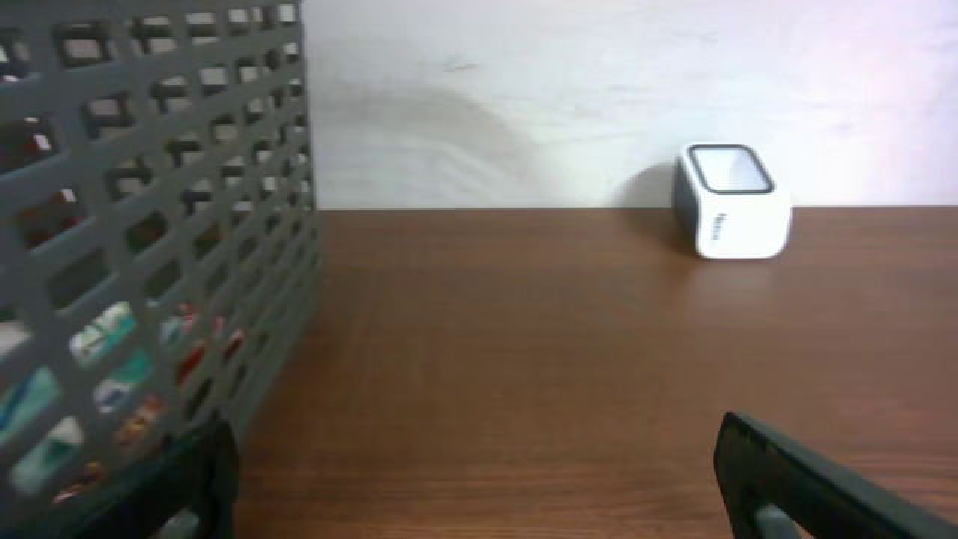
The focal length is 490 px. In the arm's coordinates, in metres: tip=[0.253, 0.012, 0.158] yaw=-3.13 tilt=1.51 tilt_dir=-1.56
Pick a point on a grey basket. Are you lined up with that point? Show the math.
Grey basket: at (147, 208)
Spot straight below the gripper: below the image
Gap right in the image: about -0.128 m
Gap up in the image: about 0.106 m
Image right, in the arm's axes = (cos(yaw), sin(yaw)) = (cos(-3.13), sin(-3.13)) = (-1.000, -0.012)
Image up, in the arm's axes = (-sin(yaw), cos(yaw)) = (0.012, -1.000)
Move = gap right * image right + gap up * image up = -0.128 * (-1.000, -0.012) + 0.106 * (0.012, -1.000) = (0.129, -0.104) m
New position = tip + move = (0.253, 0.012) + (0.129, -0.104) = (0.382, -0.092) m
Distance to move = sqrt(0.129^2 + (-0.104)^2) = 0.166 m
Lined up (within 0.02 m)? 0.166 >= 0.02, so no
